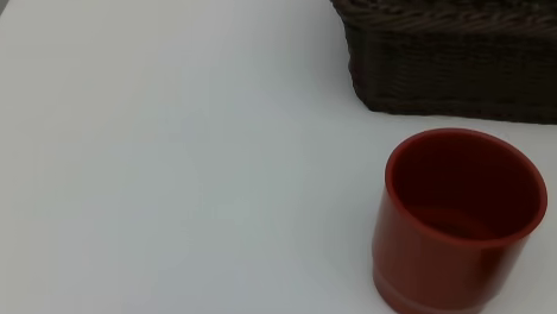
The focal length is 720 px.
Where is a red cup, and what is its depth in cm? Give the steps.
Position in the image: (464, 199)
Edge pixels: (393, 307), (496, 138)
Apparent size = √((496 - 393)² + (307 - 138)²) = 198 px
Physical size ≈ 10.8 cm
Depth = focal length · physical size / apparent size = 720 · 10.8 / 198 = 39.3 cm
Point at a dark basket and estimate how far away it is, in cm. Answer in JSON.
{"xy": [475, 14], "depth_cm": 43.4}
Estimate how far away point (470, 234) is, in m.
0.431
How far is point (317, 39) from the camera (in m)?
0.573
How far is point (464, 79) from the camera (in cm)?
48.2
